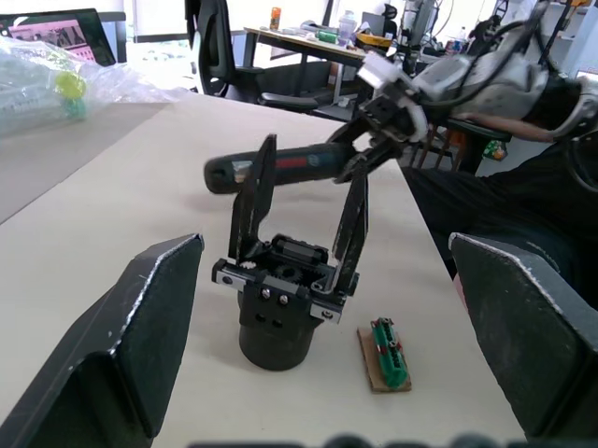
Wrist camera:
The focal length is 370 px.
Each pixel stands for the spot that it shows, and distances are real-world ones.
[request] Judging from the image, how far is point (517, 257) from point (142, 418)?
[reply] ~81 mm
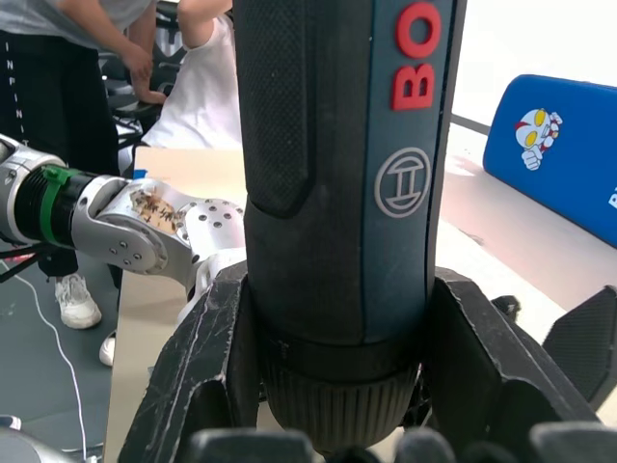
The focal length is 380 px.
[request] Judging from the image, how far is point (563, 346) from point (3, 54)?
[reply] ~1292 mm
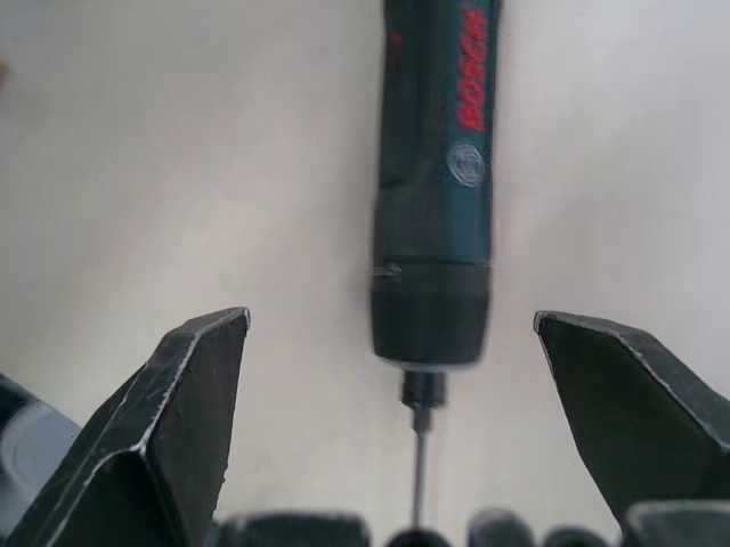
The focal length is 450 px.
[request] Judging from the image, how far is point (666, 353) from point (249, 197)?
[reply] ~137 mm
